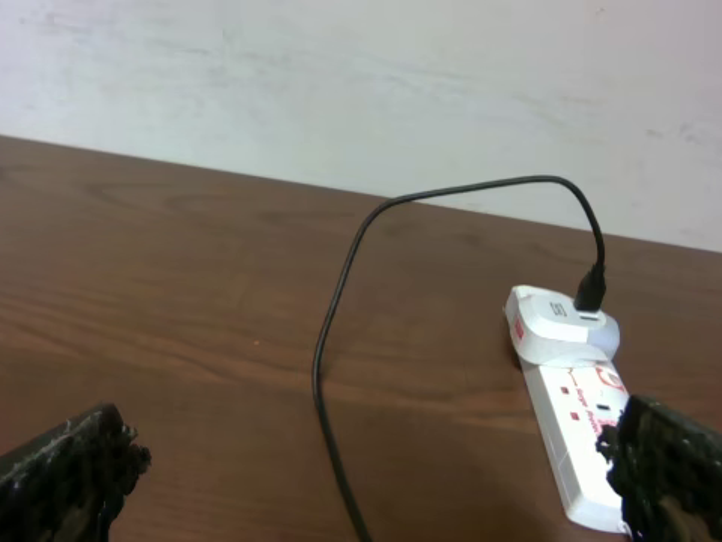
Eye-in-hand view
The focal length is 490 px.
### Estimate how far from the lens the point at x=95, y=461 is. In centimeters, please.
7.9 cm

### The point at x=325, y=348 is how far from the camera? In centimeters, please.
36.8 cm

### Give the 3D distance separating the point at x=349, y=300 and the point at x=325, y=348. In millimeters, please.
66 mm

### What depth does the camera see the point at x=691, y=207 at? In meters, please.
0.598 m

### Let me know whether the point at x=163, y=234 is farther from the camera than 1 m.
Nope

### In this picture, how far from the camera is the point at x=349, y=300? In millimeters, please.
423 mm

